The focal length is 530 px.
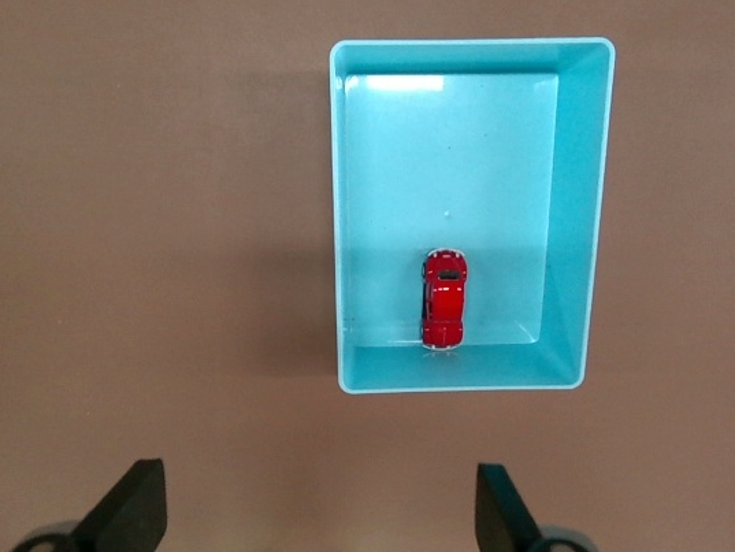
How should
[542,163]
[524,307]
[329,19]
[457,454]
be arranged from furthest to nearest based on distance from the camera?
1. [457,454]
2. [524,307]
3. [542,163]
4. [329,19]

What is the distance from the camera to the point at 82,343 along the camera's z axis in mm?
600

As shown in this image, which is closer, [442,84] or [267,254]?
[442,84]

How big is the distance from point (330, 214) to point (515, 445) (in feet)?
1.170

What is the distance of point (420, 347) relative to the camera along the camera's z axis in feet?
1.989

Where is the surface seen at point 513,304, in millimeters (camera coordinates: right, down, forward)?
(165, 33, 600)

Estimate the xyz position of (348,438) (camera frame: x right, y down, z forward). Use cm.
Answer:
(-2.3, 19.6, 63.5)

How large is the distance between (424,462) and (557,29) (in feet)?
1.651

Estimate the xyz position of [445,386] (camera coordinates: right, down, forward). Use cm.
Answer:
(7.6, 10.8, 51.4)

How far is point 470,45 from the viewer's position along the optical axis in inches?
18.10

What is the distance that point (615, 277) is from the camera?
1.955 ft

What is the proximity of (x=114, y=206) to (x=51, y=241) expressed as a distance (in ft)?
0.274

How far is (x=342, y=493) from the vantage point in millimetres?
652

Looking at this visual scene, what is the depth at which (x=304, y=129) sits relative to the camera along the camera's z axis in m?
0.553

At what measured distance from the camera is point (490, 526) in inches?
5.11

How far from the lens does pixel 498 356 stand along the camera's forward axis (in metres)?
0.580

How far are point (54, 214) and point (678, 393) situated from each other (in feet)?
2.438

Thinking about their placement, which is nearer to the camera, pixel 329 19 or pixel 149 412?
pixel 329 19

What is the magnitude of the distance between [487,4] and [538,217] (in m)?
0.222

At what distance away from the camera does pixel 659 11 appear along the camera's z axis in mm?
535

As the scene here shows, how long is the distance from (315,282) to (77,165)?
0.924 ft

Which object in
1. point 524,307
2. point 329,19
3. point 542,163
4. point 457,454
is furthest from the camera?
point 457,454

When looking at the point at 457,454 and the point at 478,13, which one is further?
the point at 457,454
